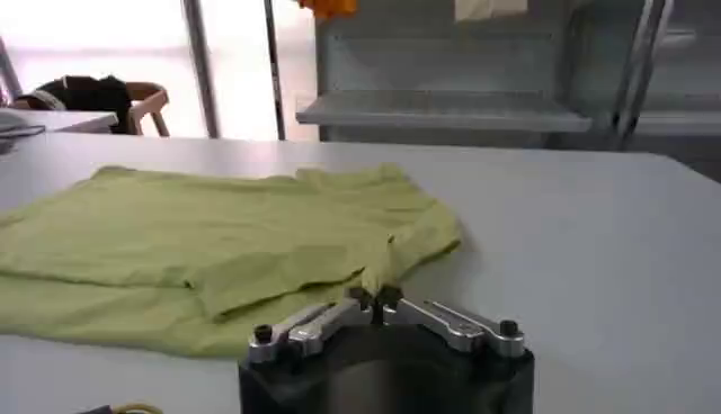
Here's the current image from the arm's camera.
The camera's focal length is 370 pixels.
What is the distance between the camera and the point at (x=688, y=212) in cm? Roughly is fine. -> 41 centimetres
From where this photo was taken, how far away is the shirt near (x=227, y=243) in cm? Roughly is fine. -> 36 centimetres
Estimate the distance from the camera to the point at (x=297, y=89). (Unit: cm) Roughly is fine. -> 178 centimetres
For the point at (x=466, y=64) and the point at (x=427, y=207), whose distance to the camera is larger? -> the point at (x=466, y=64)
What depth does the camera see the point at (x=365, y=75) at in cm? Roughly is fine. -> 149 centimetres
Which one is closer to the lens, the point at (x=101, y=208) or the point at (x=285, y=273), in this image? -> the point at (x=285, y=273)
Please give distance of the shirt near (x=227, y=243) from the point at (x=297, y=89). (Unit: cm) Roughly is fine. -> 157 centimetres
